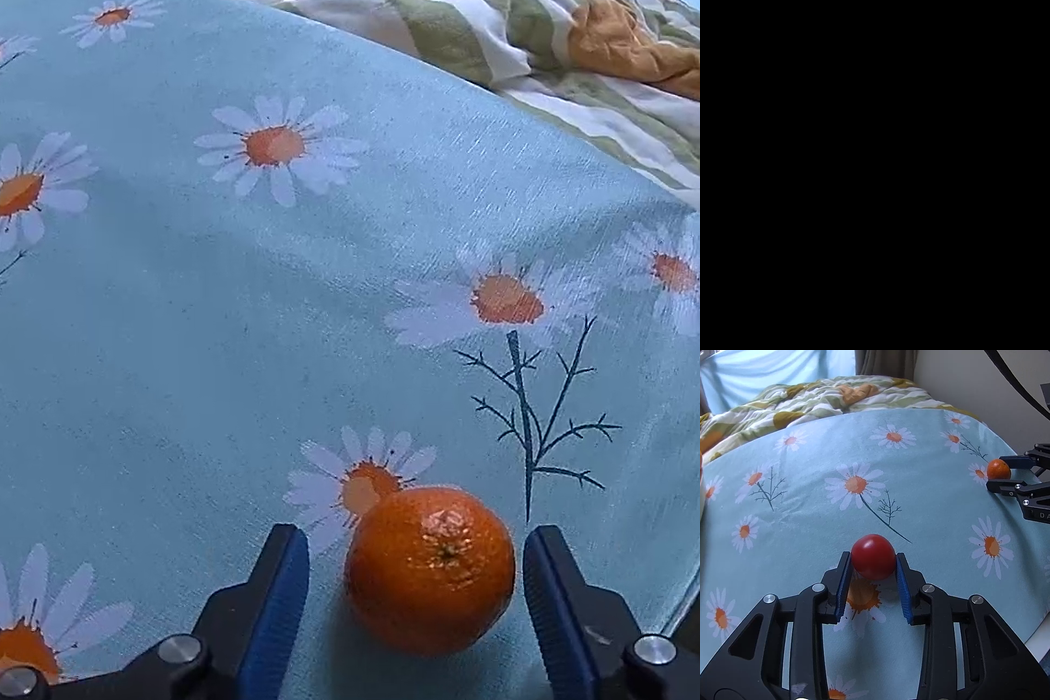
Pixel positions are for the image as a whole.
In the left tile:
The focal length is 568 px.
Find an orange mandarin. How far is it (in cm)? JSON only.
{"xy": [431, 570], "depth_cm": 10.4}
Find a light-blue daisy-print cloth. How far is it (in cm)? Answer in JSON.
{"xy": [245, 288], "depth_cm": 15.5}
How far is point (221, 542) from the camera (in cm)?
12.5
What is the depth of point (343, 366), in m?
0.150
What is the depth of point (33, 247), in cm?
14.8
